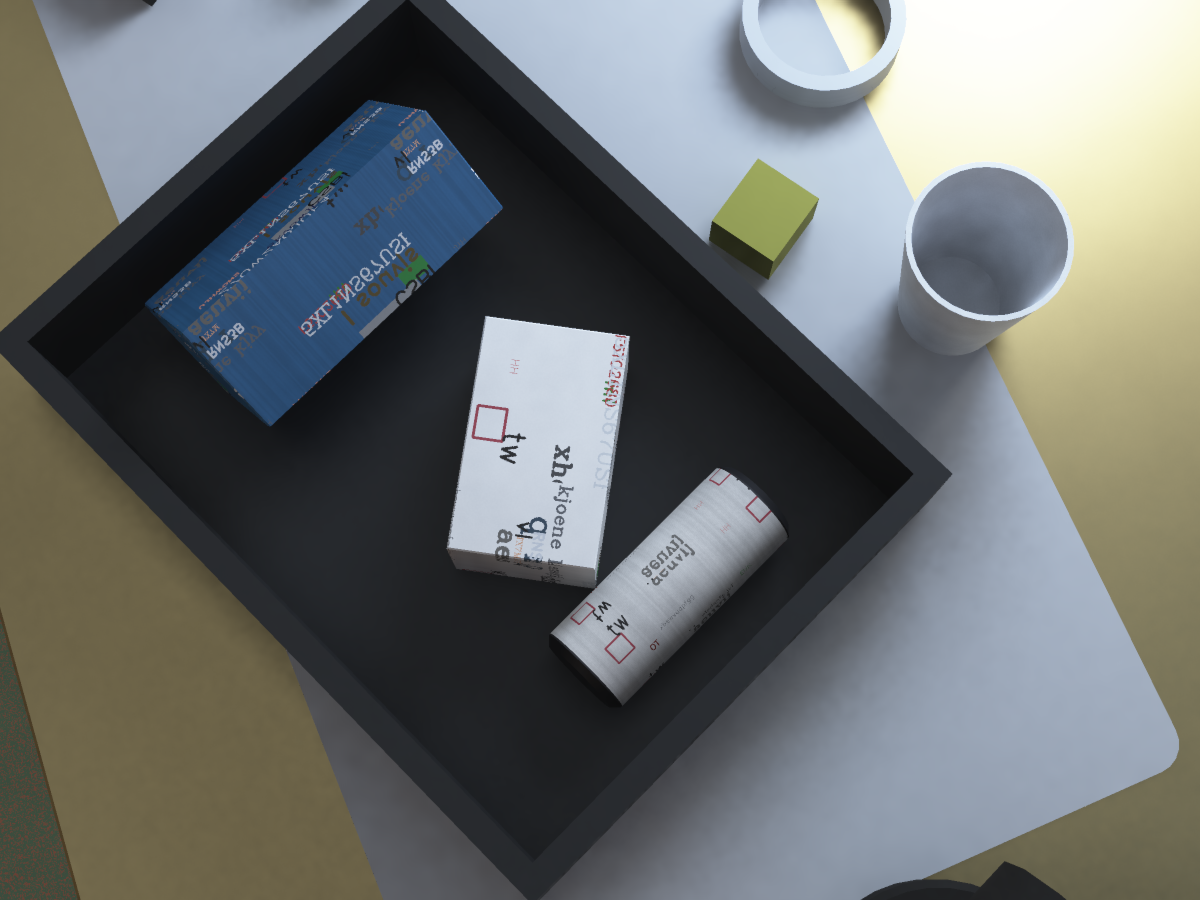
In the real scene, the cup at (980, 255) and the block at (763, 218) are separated by twelve centimetres, point to point.
Measured from the camera, the box at (539, 452) is ninety-four centimetres away.
The distance between the lens and the block at (763, 218) is one hundred one centimetres.
Along the camera's viewing axis, the point at (693, 107) is one hundred six centimetres out.
